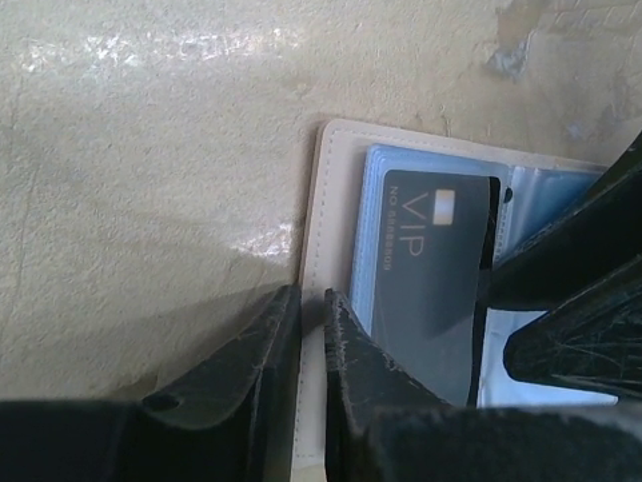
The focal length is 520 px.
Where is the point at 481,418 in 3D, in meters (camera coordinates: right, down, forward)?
(0.010, 0.011, 0.034)

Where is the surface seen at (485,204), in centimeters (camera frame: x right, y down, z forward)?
(5.7, -1.2, 17.7)

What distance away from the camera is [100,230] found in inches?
4.88

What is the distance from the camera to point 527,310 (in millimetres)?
185

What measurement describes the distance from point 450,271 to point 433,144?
1.67 inches

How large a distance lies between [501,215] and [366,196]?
0.058 m

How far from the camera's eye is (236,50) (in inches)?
5.17

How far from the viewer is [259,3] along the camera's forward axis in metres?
0.132

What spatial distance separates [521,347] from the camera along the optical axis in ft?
0.477

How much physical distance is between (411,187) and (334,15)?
0.183ft

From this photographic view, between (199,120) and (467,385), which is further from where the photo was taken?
(467,385)

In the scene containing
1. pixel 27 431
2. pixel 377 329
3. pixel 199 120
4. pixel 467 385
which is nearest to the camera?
pixel 27 431

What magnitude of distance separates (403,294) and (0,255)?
0.109m

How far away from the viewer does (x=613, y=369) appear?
143 millimetres

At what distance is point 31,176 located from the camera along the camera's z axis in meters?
0.115

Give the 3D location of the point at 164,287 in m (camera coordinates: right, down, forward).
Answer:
(-0.039, 0.012, 0.134)

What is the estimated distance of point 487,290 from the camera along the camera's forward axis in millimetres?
182

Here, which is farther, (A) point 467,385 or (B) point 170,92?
(A) point 467,385

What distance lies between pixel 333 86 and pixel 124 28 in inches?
2.23

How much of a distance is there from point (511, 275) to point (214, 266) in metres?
0.103

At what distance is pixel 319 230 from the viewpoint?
0.151 metres

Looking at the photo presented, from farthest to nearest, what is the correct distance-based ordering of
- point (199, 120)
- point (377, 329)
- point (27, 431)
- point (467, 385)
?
1. point (467, 385)
2. point (199, 120)
3. point (377, 329)
4. point (27, 431)
